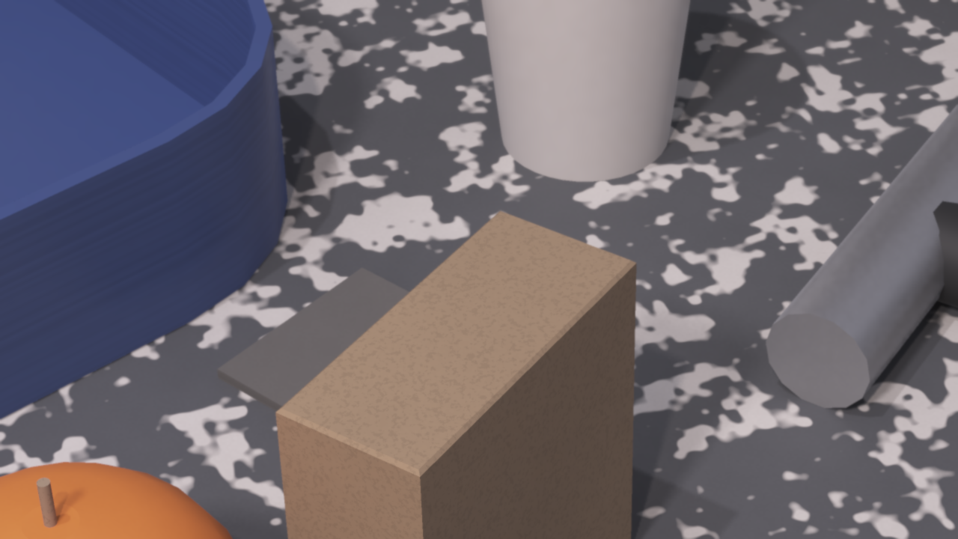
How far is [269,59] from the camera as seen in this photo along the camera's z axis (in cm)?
60.8

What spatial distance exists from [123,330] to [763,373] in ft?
0.51

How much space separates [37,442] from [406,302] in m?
0.14

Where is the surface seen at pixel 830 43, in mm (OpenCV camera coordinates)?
(102, -66, 702)

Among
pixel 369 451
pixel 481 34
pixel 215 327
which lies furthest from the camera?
pixel 481 34

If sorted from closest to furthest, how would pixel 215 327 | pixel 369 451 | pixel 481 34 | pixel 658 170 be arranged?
pixel 369 451, pixel 215 327, pixel 658 170, pixel 481 34

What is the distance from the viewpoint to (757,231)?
24.81 inches

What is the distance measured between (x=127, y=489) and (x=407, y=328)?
6.2 cm

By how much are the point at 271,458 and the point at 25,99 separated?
0.17 m

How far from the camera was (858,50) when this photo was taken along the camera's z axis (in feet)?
2.29

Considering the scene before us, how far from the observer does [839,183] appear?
2.121 ft

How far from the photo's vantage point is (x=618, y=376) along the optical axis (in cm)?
49.8

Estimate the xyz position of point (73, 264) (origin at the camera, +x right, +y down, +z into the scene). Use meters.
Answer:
(-0.096, -0.001, 0.570)

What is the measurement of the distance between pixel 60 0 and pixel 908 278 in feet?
0.92

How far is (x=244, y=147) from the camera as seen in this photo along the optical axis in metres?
0.60

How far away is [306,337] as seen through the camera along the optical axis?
0.59 meters

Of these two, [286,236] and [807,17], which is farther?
[807,17]

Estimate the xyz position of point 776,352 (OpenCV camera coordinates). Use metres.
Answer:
(0.071, 0.020, 0.573)

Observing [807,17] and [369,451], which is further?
[807,17]

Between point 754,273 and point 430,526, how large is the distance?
19.2cm

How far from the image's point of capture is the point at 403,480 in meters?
0.44

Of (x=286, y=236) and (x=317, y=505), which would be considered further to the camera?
(x=286, y=236)

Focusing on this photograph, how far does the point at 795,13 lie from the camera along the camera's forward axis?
0.71 meters
